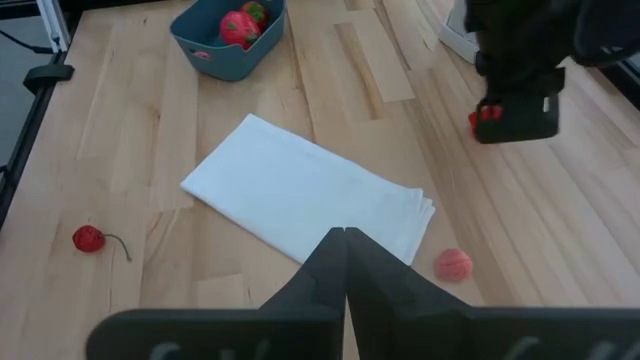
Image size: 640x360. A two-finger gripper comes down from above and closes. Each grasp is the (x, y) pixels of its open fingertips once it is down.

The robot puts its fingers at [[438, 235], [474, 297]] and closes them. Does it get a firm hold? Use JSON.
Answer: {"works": true}

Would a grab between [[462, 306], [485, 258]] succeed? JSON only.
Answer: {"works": false, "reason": "slips"}

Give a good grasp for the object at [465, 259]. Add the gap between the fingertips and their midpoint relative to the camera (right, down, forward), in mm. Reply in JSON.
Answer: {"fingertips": [[429, 247], [473, 288]], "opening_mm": 48, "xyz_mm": [118, 76, 286]}

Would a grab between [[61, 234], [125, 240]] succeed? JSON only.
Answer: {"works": true}

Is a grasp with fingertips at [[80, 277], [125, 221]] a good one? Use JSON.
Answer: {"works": false, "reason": "slips"}

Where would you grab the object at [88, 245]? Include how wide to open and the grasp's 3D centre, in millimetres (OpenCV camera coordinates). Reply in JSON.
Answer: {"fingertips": [[72, 261], [108, 222]], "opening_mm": 44, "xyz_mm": [-219, 58, 312]}

